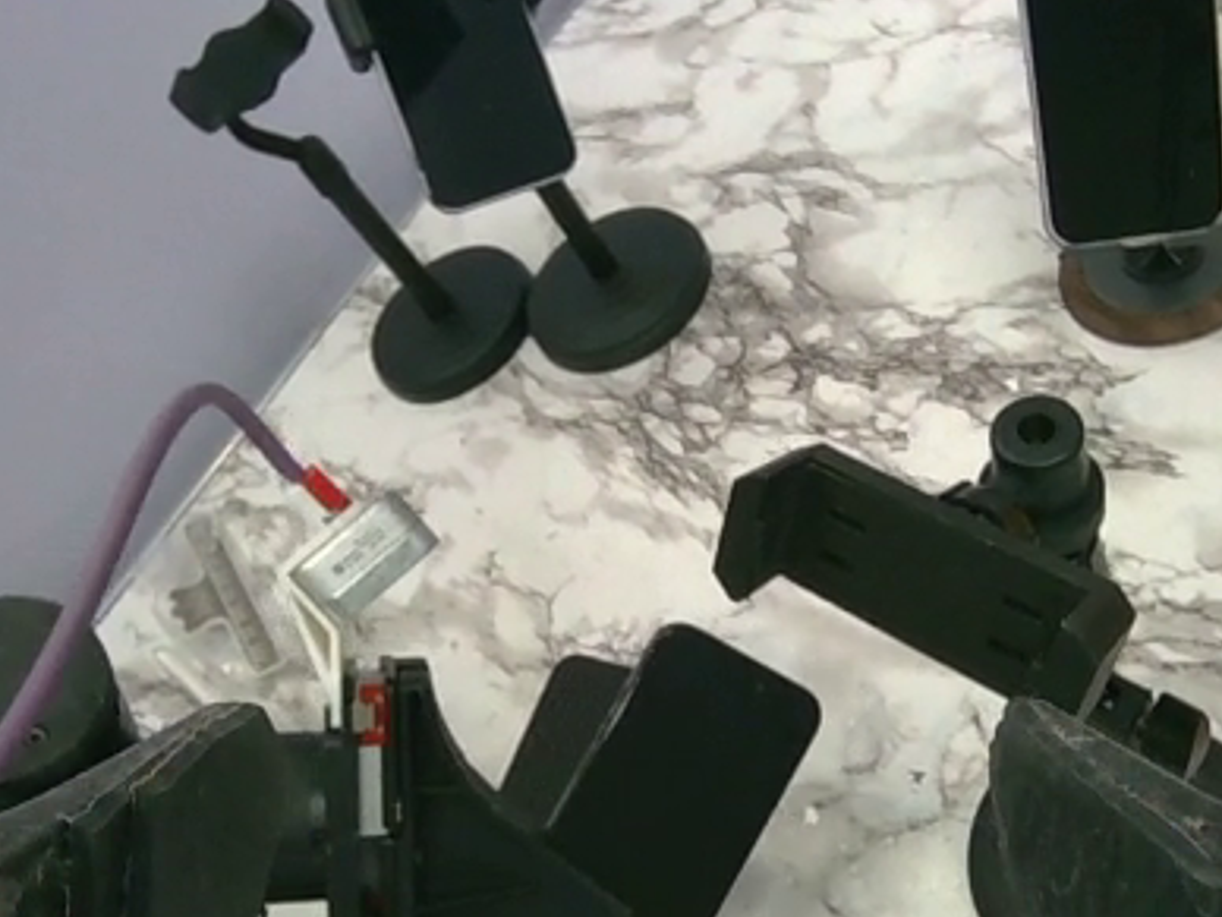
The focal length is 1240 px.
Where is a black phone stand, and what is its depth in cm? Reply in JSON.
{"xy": [455, 326], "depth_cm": 74.3}
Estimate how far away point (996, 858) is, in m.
0.460
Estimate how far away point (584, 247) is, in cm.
67.8
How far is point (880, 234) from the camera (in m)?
0.657
